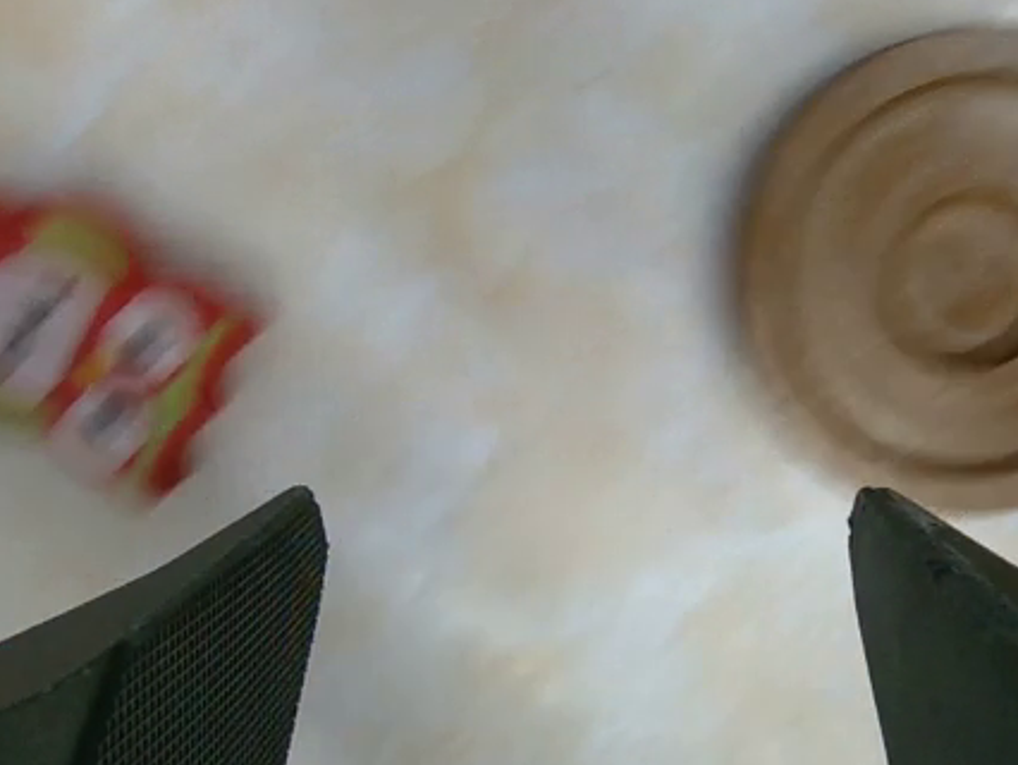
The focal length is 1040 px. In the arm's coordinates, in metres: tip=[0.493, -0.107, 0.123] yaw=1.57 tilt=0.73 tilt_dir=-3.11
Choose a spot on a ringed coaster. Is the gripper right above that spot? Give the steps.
Ringed coaster: pixel (980, 240)
Where the gripper would land: (601, 404)
Offset right in the image ≈ 0.086 m
Offset up in the image ≈ 0.038 m
Image right, in the arm's axes = (cos(yaw), sin(yaw)) = (cos(1.57), sin(1.57)) = (0.001, 1.000)
Image up, in the arm's axes = (-sin(yaw), cos(yaw)) = (-1.000, 0.001)
Move = offset right × image right + offset up × image up = 0.086 × (0.001, 1.000) + 0.038 × (-1.000, 0.001) = (-0.038, 0.086) m
Goal = tip + move = (0.493, -0.107) + (-0.038, 0.086) = (0.455, -0.021) m
Distance to move = √((-0.038)² + 0.086²) = 0.094 m
Lined up (within 0.02 m)? 0.094 ≥ 0.02, so no
